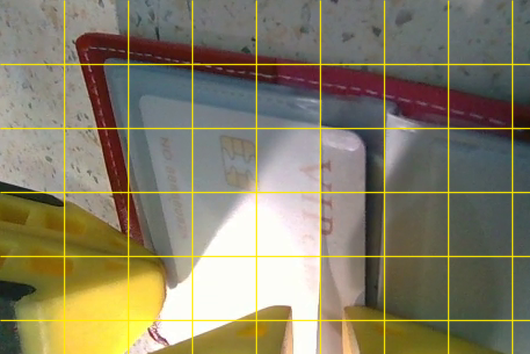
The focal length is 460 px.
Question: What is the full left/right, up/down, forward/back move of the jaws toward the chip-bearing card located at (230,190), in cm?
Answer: 1.9 centimeters left; 2.3 centimeters up; 1.7 centimeters forward

